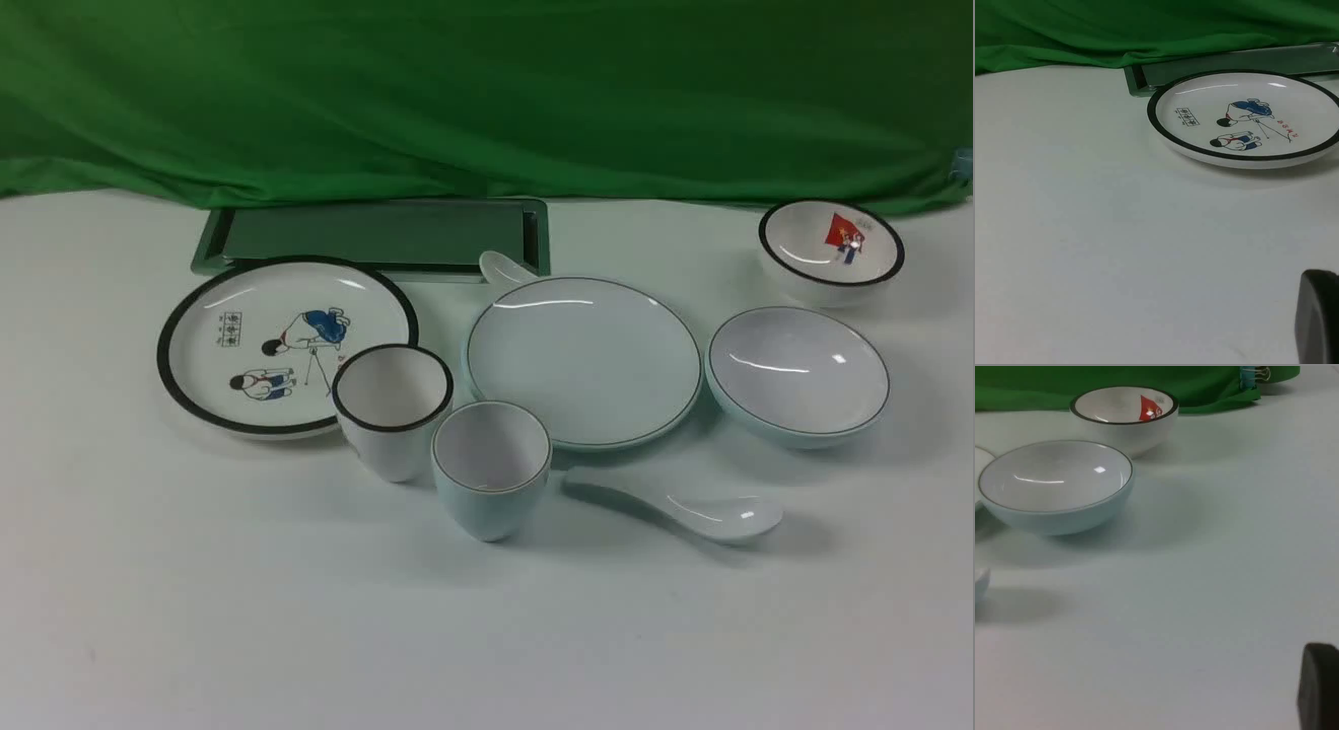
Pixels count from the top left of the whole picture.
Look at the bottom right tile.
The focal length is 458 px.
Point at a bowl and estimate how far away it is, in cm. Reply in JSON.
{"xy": [1054, 485], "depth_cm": 45.8}
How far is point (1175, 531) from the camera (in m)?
0.400
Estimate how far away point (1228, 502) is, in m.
0.437
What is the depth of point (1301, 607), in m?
0.329
